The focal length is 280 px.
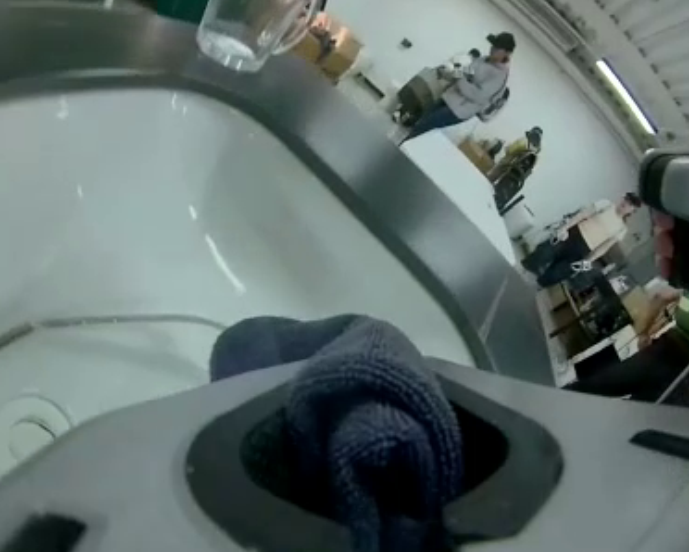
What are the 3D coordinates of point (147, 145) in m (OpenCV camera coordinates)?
(-0.133, -0.081, 0.152)

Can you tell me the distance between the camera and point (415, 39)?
3.530 metres

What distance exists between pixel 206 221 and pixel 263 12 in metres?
0.168

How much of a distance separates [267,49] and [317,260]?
18.2 centimetres

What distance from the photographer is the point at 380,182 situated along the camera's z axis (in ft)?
0.744

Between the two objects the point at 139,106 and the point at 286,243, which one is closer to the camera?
the point at 139,106

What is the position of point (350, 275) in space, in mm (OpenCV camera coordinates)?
(5, -1, 214)

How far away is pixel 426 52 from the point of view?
141.44 inches

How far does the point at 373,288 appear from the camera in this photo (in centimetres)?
21.3

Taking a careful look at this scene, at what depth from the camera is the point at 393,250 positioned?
0.202 m

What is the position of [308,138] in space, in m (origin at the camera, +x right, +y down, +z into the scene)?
(-0.028, -0.103, 0.192)

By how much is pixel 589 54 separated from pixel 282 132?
190.06 inches

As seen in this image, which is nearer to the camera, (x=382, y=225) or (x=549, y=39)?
(x=382, y=225)

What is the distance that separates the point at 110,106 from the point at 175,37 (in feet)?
0.323

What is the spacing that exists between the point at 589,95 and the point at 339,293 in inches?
204.90

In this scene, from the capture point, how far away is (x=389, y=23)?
350.6cm

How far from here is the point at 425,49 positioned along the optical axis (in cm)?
356.6

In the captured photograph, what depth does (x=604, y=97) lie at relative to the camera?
8.436 feet

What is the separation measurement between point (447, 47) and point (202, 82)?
16.805ft

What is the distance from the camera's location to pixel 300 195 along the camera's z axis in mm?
198

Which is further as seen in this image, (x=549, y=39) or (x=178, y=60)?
(x=549, y=39)

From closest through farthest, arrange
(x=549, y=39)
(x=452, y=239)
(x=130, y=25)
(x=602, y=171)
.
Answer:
(x=130, y=25), (x=452, y=239), (x=549, y=39), (x=602, y=171)

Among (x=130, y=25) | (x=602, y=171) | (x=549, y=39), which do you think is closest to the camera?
(x=130, y=25)
